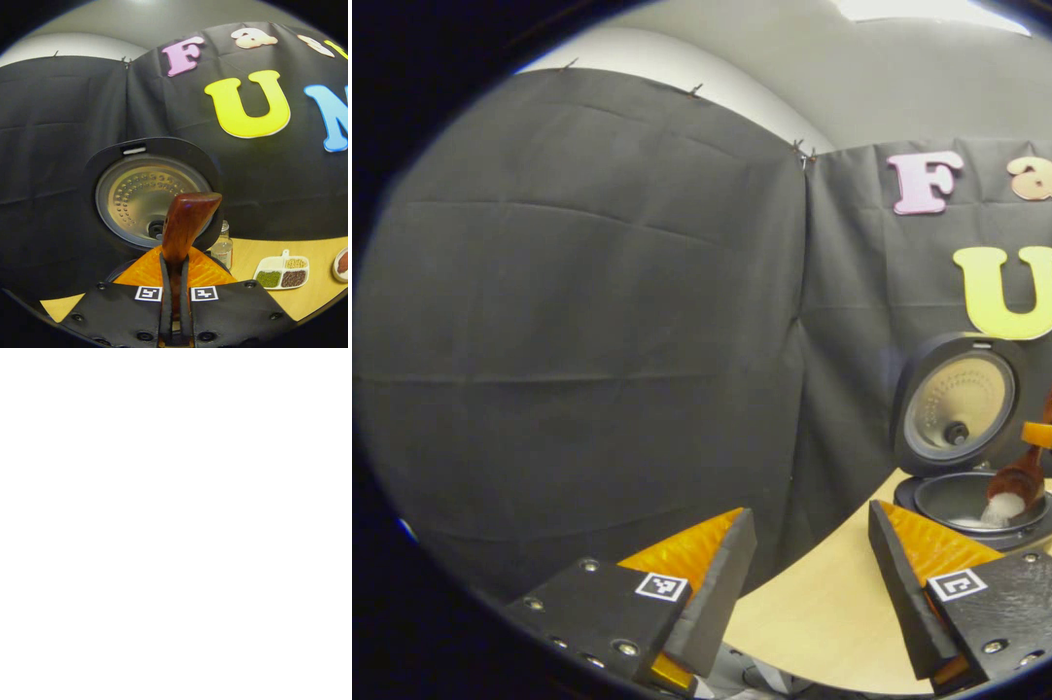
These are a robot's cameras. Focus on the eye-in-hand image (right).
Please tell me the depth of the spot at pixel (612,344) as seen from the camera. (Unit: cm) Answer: 70.1 centimetres
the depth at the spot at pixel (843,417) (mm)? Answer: 918 millimetres
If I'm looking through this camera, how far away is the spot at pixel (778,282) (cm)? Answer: 100.8 centimetres
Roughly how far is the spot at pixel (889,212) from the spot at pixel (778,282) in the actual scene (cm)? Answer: 52.0 centimetres
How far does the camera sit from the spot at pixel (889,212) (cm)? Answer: 87.8 centimetres
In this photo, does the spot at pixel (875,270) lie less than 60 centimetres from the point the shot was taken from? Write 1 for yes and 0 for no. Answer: 0
